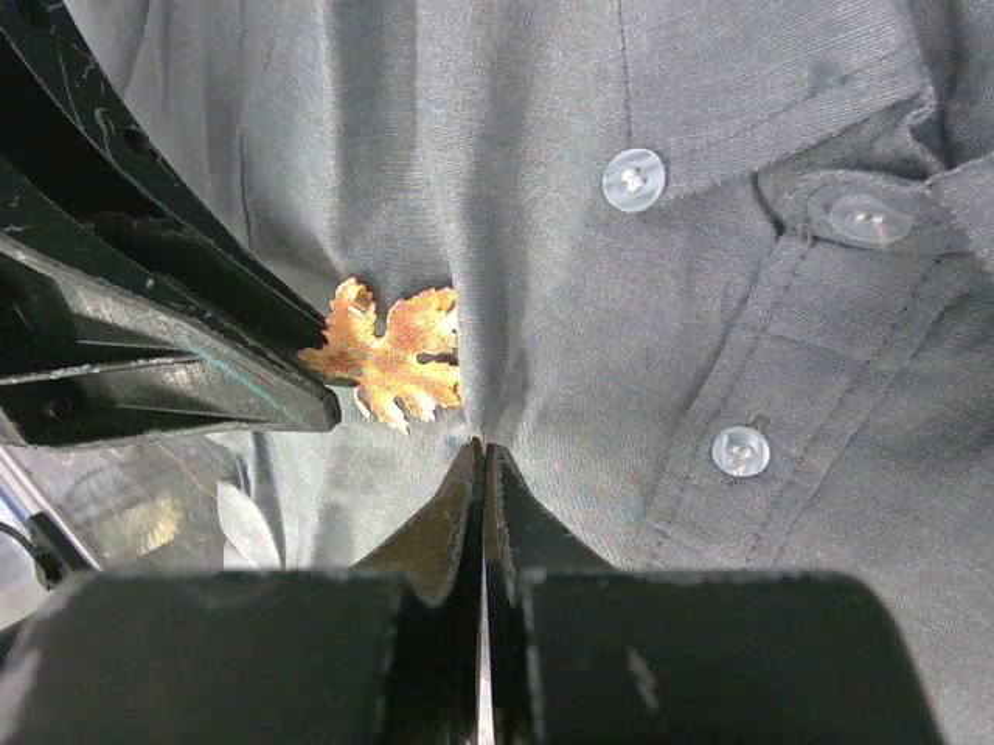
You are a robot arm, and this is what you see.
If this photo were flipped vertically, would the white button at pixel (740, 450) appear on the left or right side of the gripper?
right

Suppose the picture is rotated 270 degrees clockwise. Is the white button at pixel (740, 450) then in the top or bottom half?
top

